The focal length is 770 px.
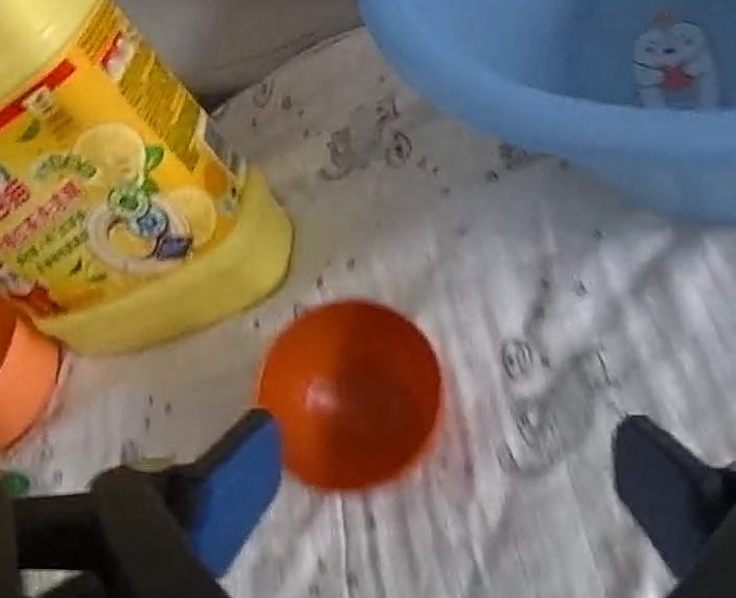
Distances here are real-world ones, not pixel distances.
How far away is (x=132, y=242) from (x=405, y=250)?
11.6 cm

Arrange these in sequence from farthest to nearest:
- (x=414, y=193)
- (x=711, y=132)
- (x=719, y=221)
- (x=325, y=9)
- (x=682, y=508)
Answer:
(x=325, y=9)
(x=414, y=193)
(x=719, y=221)
(x=711, y=132)
(x=682, y=508)

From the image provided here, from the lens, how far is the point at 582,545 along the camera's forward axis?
21.5cm

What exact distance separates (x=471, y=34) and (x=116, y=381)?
23.7cm

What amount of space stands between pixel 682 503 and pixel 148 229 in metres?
0.259

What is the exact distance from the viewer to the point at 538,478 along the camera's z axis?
23.5 cm

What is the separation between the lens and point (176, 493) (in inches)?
4.16

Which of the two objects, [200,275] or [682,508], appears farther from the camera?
[200,275]

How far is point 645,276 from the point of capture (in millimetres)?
250

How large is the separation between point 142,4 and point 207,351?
0.204 metres

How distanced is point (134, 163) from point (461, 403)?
15.4 cm

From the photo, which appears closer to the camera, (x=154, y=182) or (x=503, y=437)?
(x=503, y=437)

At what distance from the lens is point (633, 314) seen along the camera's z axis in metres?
0.246

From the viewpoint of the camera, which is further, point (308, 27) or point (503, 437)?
point (308, 27)

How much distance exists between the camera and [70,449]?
1.184 ft

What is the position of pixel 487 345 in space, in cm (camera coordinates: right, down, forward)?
(4.2, 1.6, 27.1)

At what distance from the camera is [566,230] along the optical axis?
277 millimetres

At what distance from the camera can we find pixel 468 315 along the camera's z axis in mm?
280

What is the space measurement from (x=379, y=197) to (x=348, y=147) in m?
0.033

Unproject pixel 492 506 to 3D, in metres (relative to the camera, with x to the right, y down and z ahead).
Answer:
(0.039, 0.066, 0.238)

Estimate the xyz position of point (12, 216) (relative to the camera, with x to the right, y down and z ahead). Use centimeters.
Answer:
(-15.4, -3.3, 30.8)

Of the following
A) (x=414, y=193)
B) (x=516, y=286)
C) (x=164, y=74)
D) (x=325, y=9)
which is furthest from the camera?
(x=325, y=9)

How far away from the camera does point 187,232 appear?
318 millimetres
